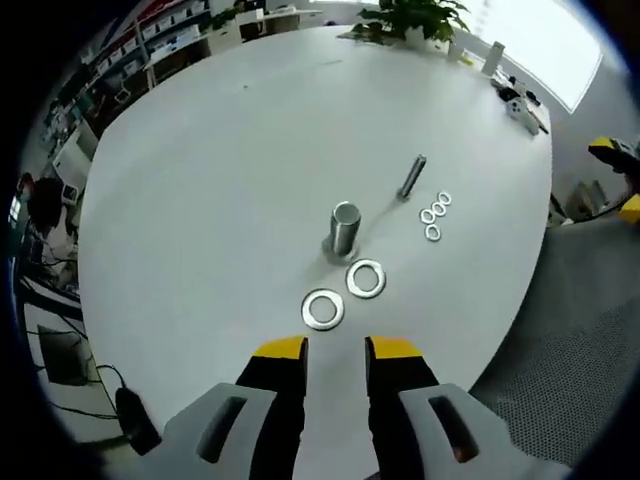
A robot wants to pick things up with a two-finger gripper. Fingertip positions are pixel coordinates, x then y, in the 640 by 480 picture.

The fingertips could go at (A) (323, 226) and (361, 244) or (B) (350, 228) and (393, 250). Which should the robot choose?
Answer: A

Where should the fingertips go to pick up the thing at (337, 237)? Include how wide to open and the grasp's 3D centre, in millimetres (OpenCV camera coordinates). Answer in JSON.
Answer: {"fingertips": [[316, 230], [368, 239]], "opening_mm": 40, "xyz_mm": [7, -7, 159]}

